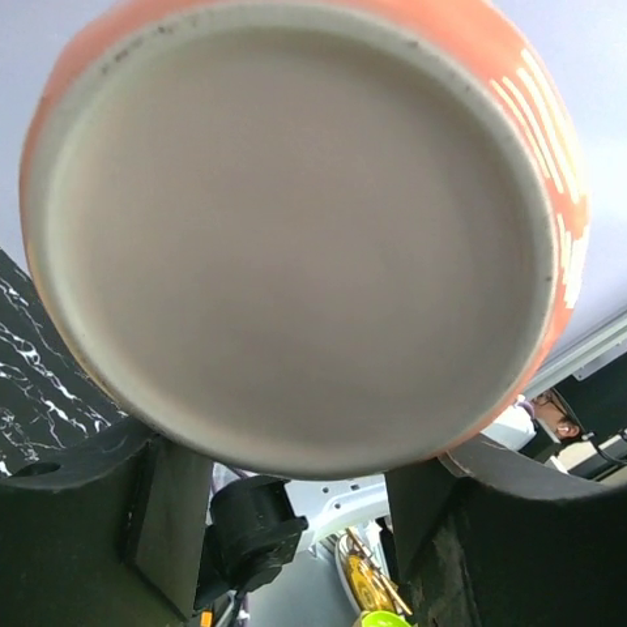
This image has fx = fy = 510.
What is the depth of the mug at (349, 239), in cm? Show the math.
Actual span ~ 8.5 cm
Edge pixels: (24, 239), (587, 239)
Span in the image = 587 - 24 = 563 px
Depth = focal length * actual span / span in the image = 510 * 8.5 / 563 = 7.7 cm
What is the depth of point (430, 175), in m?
0.070
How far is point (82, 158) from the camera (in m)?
0.073
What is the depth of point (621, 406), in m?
0.864
